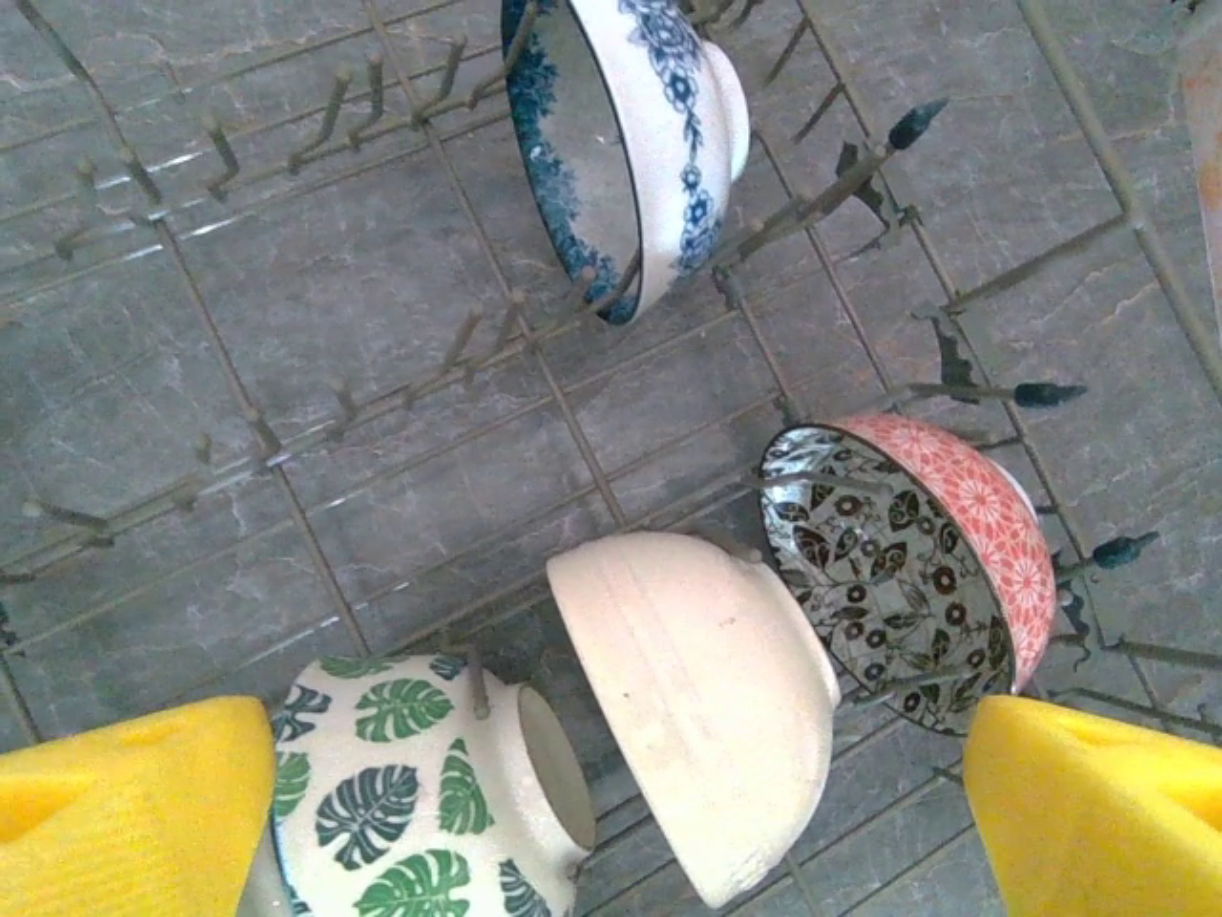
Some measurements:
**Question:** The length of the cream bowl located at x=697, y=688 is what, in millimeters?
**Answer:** roughly 99 mm

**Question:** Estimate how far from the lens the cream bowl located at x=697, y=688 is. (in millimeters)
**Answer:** roughly 192 mm

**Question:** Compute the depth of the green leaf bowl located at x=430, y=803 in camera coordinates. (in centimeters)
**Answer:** roughly 19.0 cm

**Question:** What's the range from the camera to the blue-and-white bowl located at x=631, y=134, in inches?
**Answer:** roughly 7.8 in

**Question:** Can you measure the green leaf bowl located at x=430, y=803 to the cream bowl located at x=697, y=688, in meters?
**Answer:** roughly 0.074 m

